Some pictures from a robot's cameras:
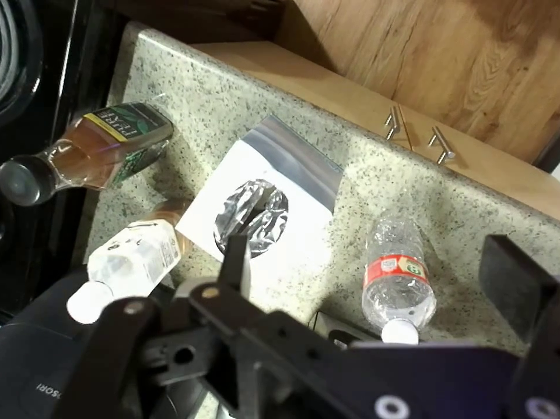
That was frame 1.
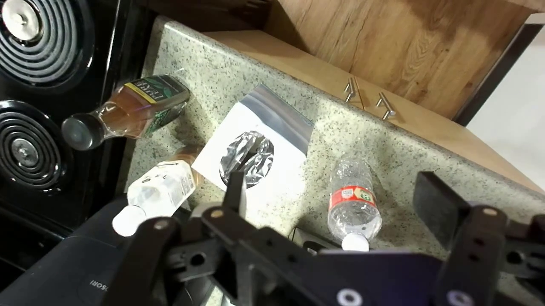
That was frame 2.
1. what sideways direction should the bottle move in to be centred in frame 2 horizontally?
right
